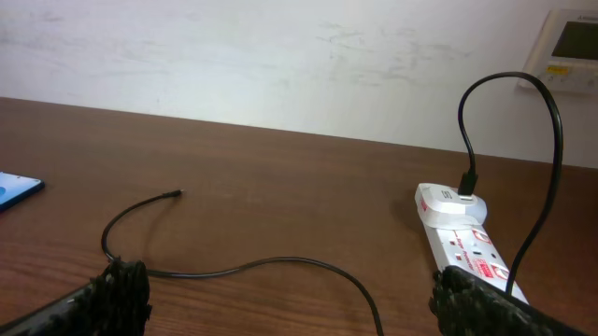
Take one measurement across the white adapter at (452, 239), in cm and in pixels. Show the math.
Real span ≈ 6.6 cm
Edge pixels: (431, 248), (483, 229)
Span in the image = √((483 − 431)² + (248 − 229)²) = 55 px
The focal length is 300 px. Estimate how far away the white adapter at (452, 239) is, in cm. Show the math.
Depth = focal length × real span / span in the image = 300 × 6.6 / 55 = 36.0 cm
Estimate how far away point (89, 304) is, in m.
0.069
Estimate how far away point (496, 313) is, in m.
0.069
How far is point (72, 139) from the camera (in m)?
0.524
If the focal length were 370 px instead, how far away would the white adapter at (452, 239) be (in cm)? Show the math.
Depth = focal length × real span / span in the image = 370 × 6.6 / 55 = 44.4 cm
